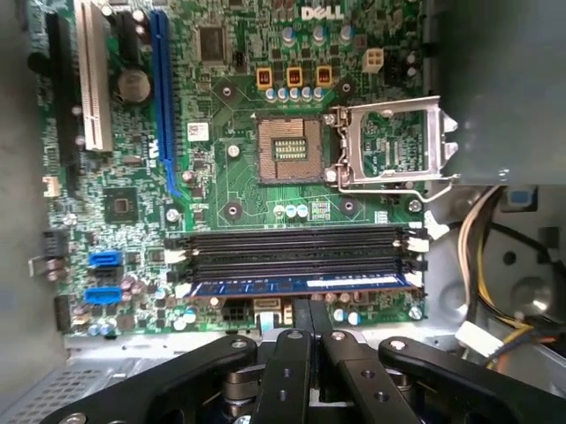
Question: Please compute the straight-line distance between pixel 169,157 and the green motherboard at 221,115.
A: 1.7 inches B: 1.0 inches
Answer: A

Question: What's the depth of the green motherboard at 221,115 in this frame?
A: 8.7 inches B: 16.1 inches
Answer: A

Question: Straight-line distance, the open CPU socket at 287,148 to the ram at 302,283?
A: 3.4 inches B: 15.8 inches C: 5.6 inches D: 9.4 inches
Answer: A

